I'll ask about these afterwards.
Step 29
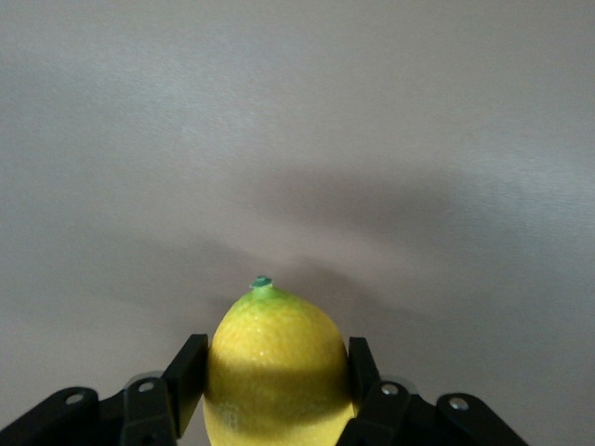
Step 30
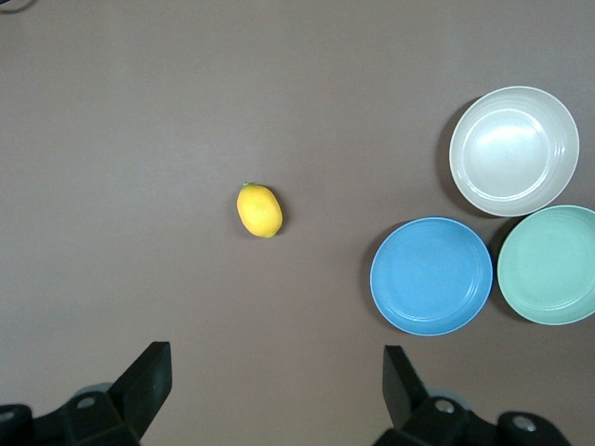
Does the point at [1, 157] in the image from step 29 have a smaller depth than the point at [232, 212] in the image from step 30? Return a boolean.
True

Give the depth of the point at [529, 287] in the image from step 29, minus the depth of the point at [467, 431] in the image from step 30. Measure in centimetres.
10.3 cm

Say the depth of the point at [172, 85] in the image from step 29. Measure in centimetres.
Approx. 18.8 cm

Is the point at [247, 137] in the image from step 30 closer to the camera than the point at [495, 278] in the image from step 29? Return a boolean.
False

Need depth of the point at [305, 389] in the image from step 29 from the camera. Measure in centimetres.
Approx. 12.8 cm

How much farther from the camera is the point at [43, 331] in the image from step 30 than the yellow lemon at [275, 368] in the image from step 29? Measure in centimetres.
51.3 cm

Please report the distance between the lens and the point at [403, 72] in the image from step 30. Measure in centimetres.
Approx. 56.3 cm

